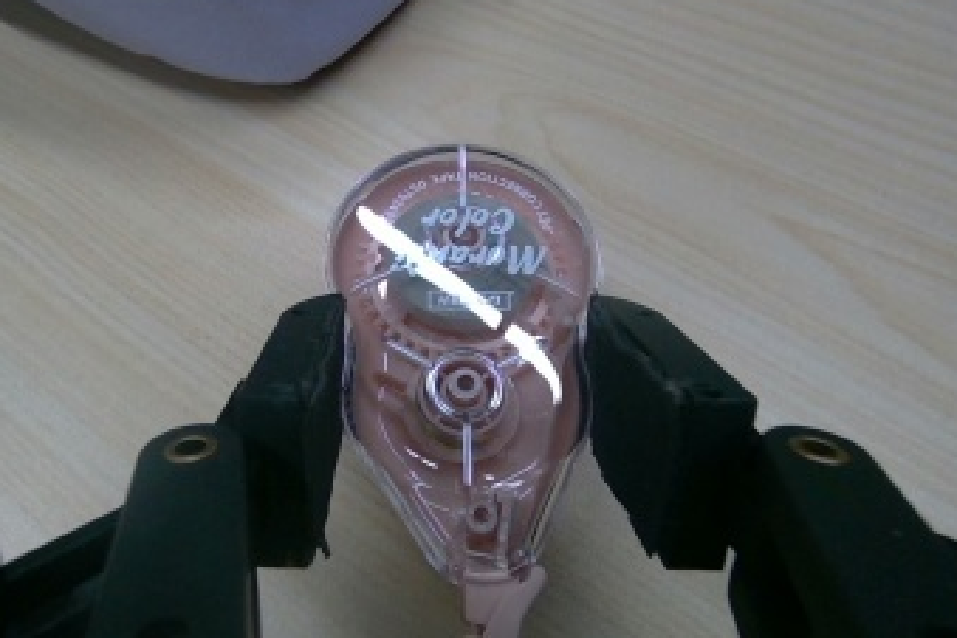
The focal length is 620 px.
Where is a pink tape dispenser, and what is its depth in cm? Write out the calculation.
Location: (464, 261)
Endpoints: (445, 575), (469, 149)
Apparent size = √((469 - 445)² + (575 - 149)²) = 427 px
True size ≈ 6.2 cm
Distance = focal length · true size / apparent size = 620 · 6.2 / 427 = 9.0 cm
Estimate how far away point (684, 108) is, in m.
0.184
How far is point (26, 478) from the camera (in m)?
0.129
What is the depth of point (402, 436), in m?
0.083
